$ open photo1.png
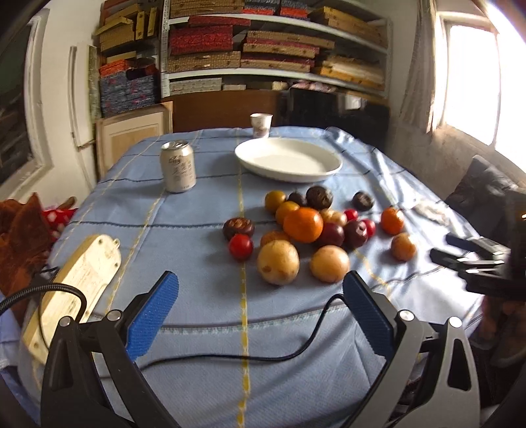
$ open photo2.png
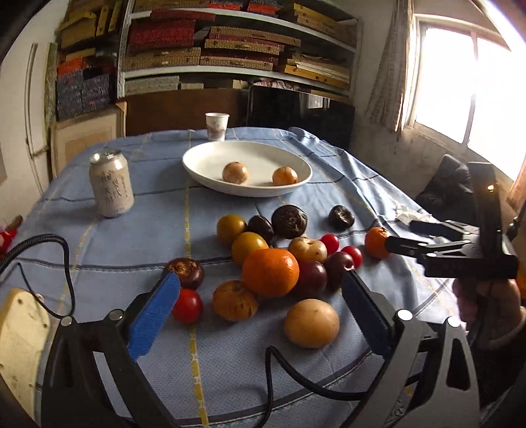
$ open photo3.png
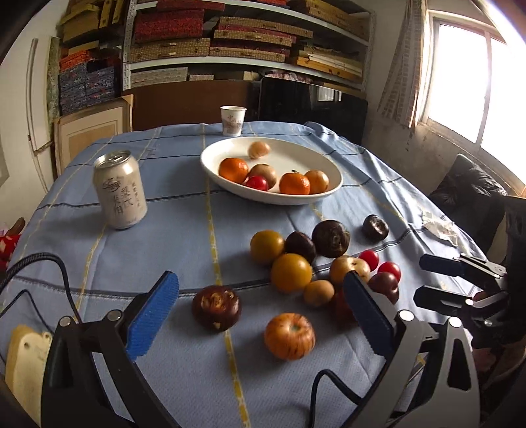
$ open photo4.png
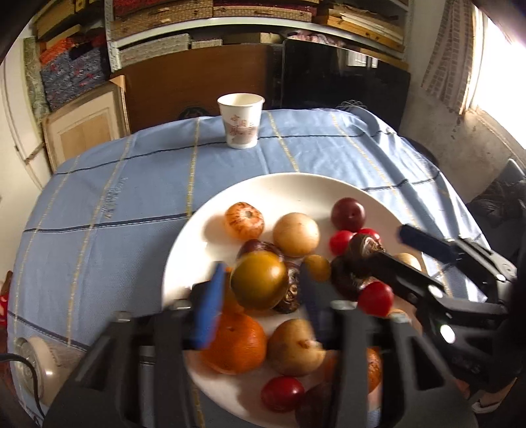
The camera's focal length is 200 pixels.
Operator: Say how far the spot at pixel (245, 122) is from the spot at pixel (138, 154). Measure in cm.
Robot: 21.1 cm.
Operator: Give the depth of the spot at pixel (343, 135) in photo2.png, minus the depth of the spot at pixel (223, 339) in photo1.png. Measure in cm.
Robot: 141.9 cm.
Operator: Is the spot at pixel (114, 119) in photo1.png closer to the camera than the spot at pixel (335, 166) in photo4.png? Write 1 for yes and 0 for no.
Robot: 0
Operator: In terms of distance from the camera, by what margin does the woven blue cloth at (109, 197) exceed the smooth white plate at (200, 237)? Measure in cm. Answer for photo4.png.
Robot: 6.5 cm.
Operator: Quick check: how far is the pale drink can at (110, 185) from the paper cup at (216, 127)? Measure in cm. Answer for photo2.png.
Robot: 41.0 cm.
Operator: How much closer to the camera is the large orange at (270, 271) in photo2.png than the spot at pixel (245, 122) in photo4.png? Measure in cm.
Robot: 14.0 cm.
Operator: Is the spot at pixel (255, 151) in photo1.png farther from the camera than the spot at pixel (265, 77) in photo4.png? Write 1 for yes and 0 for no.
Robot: 0
